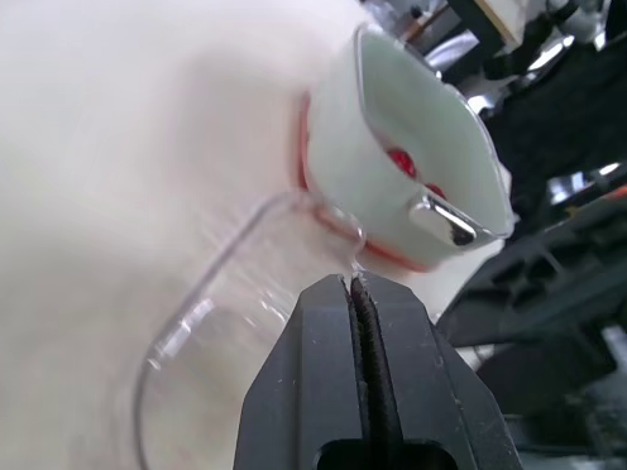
From the viewpoint of this photo, the point at (x=243, y=432) is 6 centimetres away.
The point at (x=68, y=435) has a depth from the camera of 17 centimetres.
The range from the camera to the point at (x=280, y=293) is 27 centimetres.
